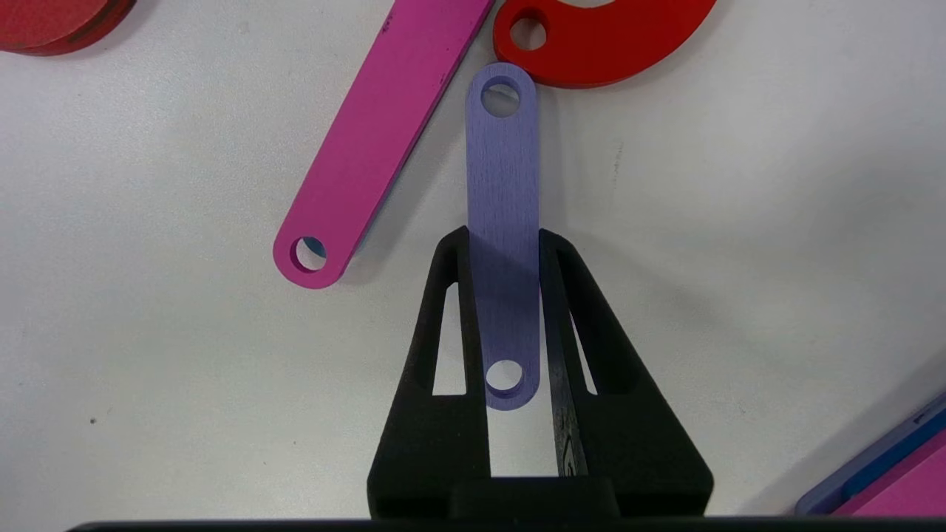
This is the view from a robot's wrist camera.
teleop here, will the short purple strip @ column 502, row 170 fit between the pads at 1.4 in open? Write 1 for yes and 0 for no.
1
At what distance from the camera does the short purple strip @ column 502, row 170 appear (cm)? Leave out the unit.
11.3
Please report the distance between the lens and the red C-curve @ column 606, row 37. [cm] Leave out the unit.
11.8
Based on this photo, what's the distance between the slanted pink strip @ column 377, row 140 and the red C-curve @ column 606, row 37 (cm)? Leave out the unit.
6.3
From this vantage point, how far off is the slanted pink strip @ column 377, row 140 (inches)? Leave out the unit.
4.8
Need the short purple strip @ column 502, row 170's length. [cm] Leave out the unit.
8.8
